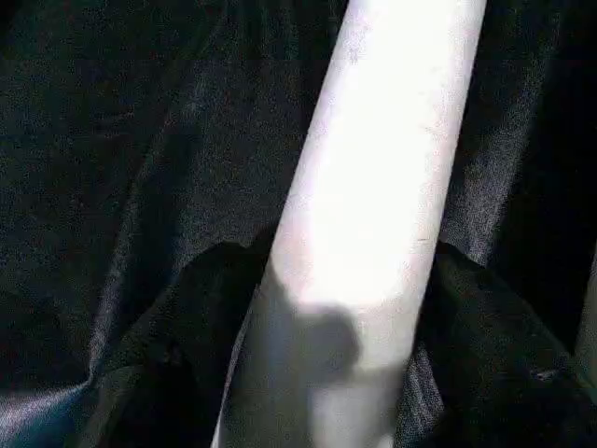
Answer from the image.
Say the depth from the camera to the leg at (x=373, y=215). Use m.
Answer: Approx. 0.077 meters.
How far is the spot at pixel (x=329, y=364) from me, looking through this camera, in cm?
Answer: Approx. 7.2 centimeters.
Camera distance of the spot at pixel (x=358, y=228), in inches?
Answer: Approx. 3.0 inches.
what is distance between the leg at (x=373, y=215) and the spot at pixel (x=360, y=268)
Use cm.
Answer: Approx. 1.1 centimeters.
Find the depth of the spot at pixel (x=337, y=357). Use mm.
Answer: Approx. 72 millimeters.
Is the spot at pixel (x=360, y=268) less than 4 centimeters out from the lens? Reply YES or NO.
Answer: NO.
